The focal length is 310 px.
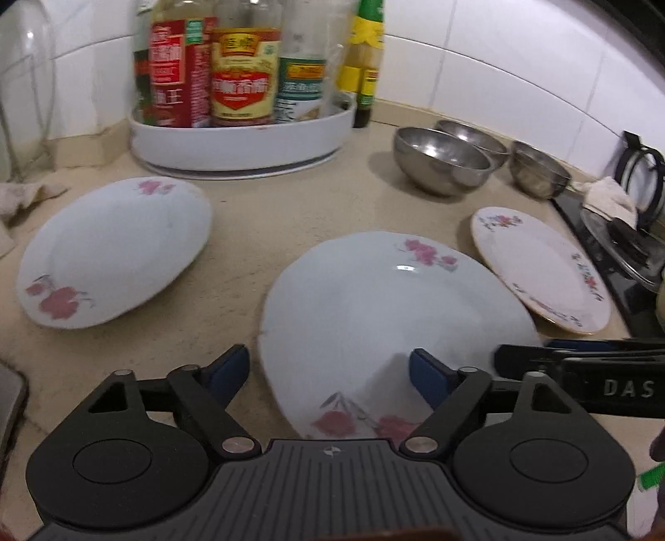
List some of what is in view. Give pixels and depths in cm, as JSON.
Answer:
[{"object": "desk", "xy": [258, 212], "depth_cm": 25.9}]

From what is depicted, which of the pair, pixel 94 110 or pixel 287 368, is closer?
pixel 287 368

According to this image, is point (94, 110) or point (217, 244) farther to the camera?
point (94, 110)

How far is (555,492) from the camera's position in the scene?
0.036 metres

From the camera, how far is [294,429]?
12.7 cm

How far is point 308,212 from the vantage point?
0.267 meters

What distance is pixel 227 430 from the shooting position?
0.065m

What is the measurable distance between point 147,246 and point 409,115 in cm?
47.9

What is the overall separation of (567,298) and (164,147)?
415mm

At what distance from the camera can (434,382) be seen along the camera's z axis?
4.63 inches

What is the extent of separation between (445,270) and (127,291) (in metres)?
0.218

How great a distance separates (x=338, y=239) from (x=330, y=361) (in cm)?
9.3

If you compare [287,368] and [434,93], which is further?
[434,93]

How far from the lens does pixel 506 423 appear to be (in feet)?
0.202

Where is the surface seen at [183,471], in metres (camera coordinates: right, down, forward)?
(-0.029, 0.038, 0.048)

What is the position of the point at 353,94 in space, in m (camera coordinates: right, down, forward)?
(0.034, -0.284, 0.412)

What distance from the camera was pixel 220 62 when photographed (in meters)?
0.211

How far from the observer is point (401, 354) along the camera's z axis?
170 mm
